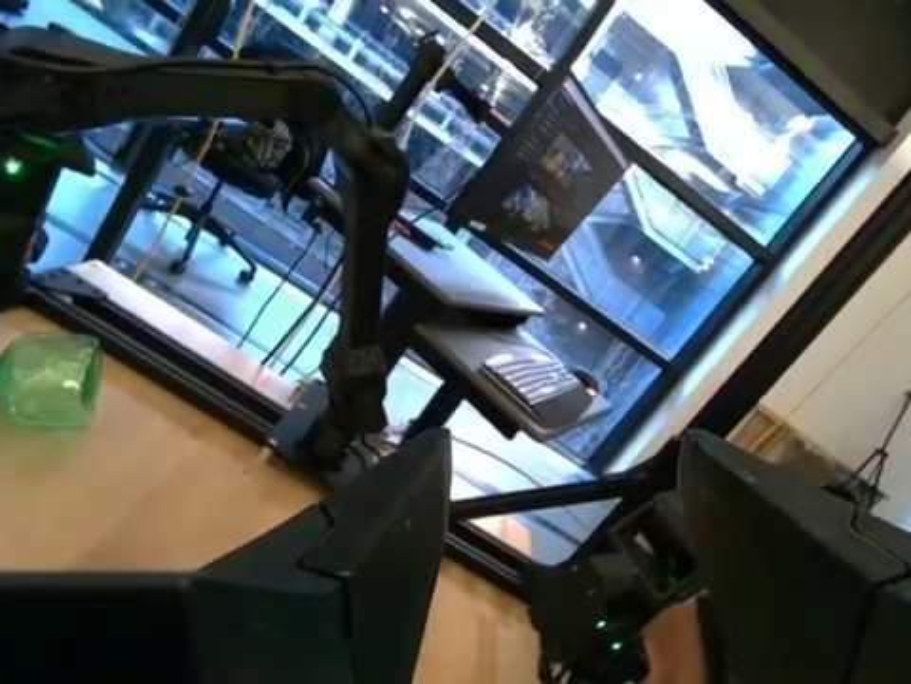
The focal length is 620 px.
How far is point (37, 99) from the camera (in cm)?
41.0
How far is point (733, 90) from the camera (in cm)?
328.1
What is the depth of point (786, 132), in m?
3.34
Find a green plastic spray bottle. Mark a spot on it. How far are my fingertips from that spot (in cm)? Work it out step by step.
Where the fingertips would meet: pixel (563, 455), depth ≈ 11.0 cm
Green plastic spray bottle: pixel (38, 380), depth ≈ 52.9 cm
Ahead = object depth − fingertip depth = 52.9 − 11.0 = 41.9 cm
Right of the fingertips ≈ -41.7 cm
Down from the fingertips ≈ 0.9 cm
Total distance = √(ahead² + right² + down²) = √(41.9² + (-41.7)² + 0.9²) = 59.1 cm
